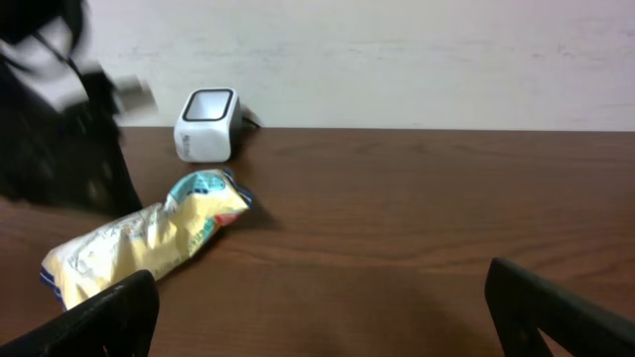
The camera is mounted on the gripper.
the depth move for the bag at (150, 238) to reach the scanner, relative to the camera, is farther
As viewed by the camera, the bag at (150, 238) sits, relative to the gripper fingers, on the left.
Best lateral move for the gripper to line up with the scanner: left.
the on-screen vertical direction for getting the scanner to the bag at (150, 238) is down
